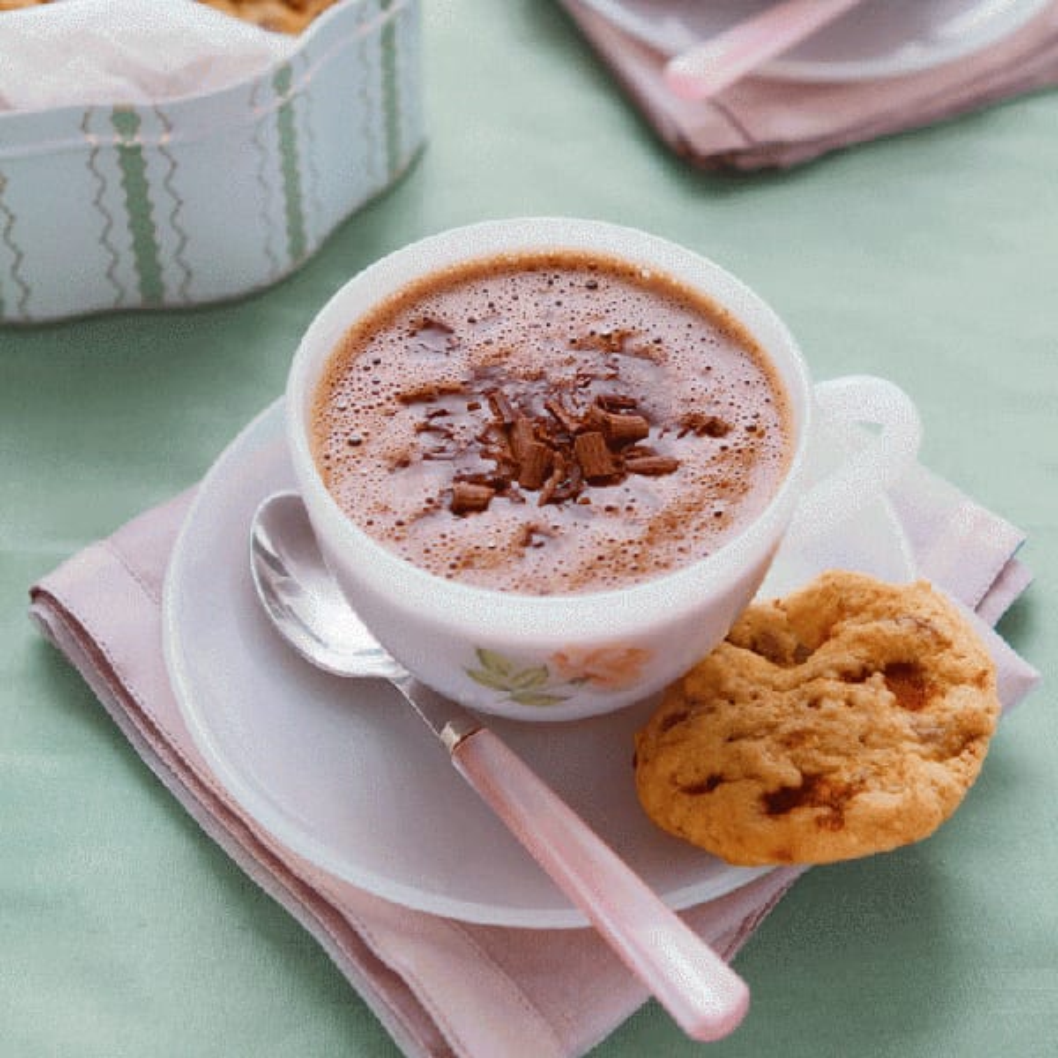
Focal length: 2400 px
est. length of the hot chocolate (cm): 9
est. length of the honeycomb cookie at x=822, y=727 (cm): 7
the white teacup at x=603, y=621 width across (cm): 9
the hot chocolate camera depth (cm): 43
